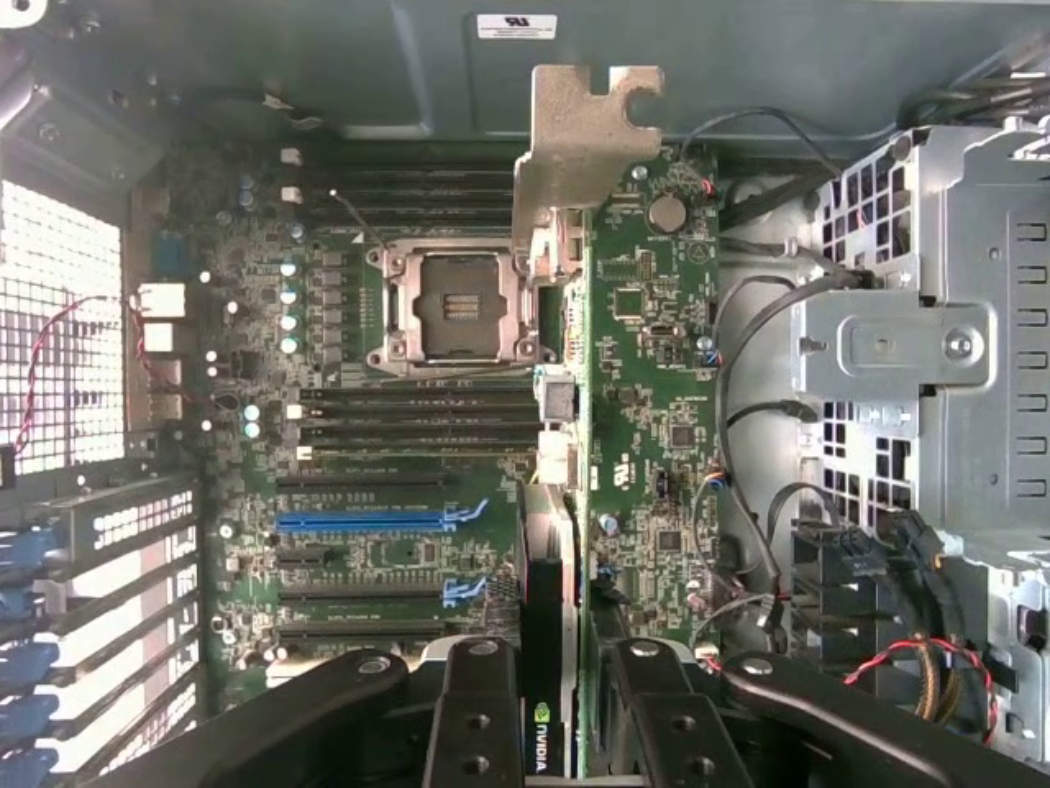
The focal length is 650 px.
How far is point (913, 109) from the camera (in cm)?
31.3
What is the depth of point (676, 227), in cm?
35.2
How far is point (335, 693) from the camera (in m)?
0.090
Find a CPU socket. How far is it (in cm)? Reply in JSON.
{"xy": [456, 304], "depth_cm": 35.2}
